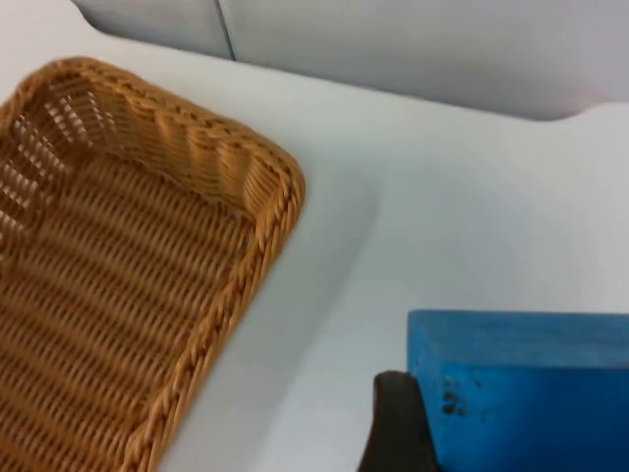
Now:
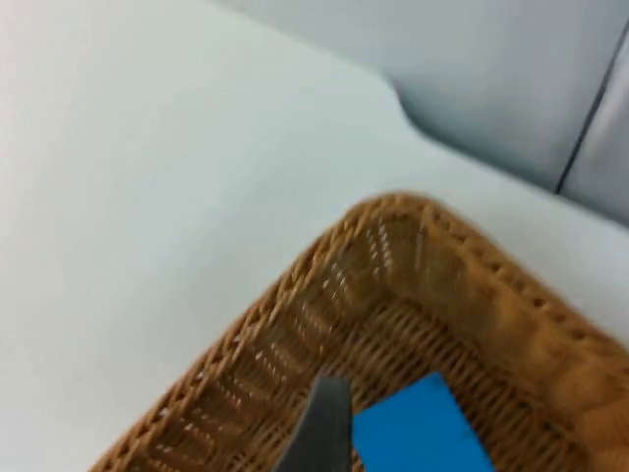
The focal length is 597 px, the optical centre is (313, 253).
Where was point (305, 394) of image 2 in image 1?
[32, 247]
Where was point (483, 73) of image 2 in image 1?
out of view
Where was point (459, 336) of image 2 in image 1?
[152, 169]
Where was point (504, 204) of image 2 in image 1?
[173, 68]
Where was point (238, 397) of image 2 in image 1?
out of view
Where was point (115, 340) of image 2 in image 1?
out of view
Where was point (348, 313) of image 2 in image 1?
[53, 172]
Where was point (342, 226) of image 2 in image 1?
[17, 92]
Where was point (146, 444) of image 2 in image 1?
out of view
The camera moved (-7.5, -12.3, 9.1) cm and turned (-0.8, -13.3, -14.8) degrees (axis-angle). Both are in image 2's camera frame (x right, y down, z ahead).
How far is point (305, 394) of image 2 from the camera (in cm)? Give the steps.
Same point in image 1: (32, 247)
Lens distortion: small
Without the rotation = (32, 247) rotated by (0.8, 13.3, 14.8) degrees = (196, 190)
Parallax in y = 190 - 394 = -204 px
Pixels from centre = 190 - 253 = -63 px
Depth = (focal length * move down - pixels from centre * move ahead) / parallax = (597 * (-12.3) - (-63) * 9.1) / (-204) = (-7343.1 - (-573.3)) / (-204) = -6769.8 / (-204) = 33.2 cm
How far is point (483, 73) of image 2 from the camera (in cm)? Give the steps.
Same point in image 1: out of view, so can't triangulate
Depth ≈ 34.7 cm
